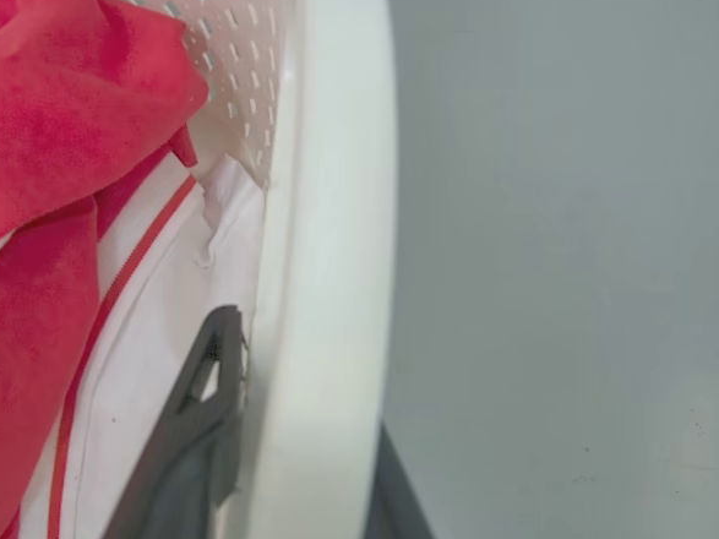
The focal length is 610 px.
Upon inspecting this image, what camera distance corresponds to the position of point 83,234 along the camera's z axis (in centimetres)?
15.0

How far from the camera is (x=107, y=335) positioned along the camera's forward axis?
164 mm

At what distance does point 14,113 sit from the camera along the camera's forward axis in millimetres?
129

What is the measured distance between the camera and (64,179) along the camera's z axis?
135 millimetres

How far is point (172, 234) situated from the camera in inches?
6.91

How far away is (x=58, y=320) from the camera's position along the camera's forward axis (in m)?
0.147

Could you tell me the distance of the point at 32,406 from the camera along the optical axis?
0.145 m

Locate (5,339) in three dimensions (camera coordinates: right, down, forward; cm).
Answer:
(-8.6, 1.8, 13.7)

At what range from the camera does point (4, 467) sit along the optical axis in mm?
144

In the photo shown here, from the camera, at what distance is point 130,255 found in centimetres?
16.9
